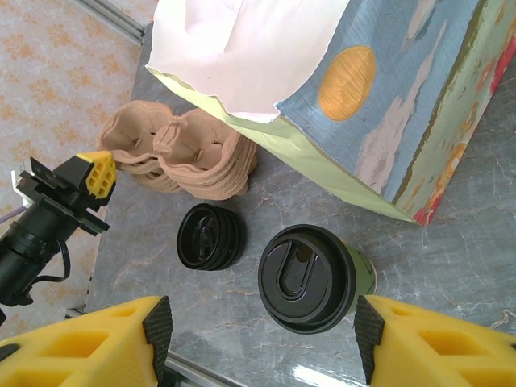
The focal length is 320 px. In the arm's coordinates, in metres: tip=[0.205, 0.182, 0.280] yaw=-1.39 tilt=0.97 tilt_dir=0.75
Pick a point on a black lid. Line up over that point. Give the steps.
Black lid: pixel (307, 277)
Going straight down, the gripper lands at: (437, 296)
Gap right in the image ≈ -0.067 m
Gap up in the image ≈ 0.016 m
Image right, in the arm's axes = (cos(yaw), sin(yaw)) = (cos(-1.39), sin(-1.39)) = (0.180, -0.984)
Image up, in the arm's axes = (-sin(yaw), cos(yaw)) = (0.984, 0.180)
Move = gap right * image right + gap up * image up = -0.067 * (0.180, -0.984) + 0.016 * (0.984, 0.180) = (0.004, 0.069) m
Target = tip + move = (0.205, 0.182) + (0.004, 0.069) = (0.209, 0.251) m
Length of the move = sqrt(0.004^2 + 0.069^2) = 0.069 m
Already lined up (within 0.02 m)? 0.069 >= 0.02, so no
